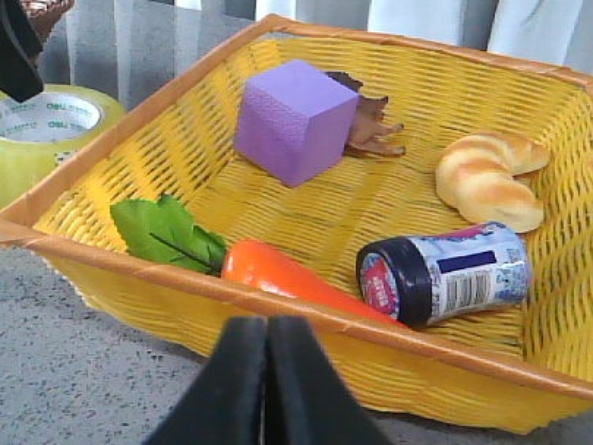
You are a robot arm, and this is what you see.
**Which side of the image should the croissant seen at 476,170 move toward to become horizontally centred?
(A) right (B) left**
B

**Is the carrot seen at 255,262 on the right-hand or left-hand side of the small jar seen at 420,280 in this picture?
(A) right (B) left**
B

**Is the small jar seen at 420,280 too wide for fingers limited to a 7 centimetres opening?
(A) No (B) Yes**
A

**what move in the camera's directions, left/right, up/down and forward/back, gets the carrot seen at 255,262 to where the yellow basket seen at 560,356 is?
(A) left 14.4 centimetres, up 4.3 centimetres and back 1.6 centimetres (B) right 14.4 centimetres, up 4.3 centimetres and back 1.6 centimetres (C) right 14.4 centimetres, down 4.3 centimetres and back 1.6 centimetres (D) left 14.4 centimetres, down 4.3 centimetres and back 1.6 centimetres**
C

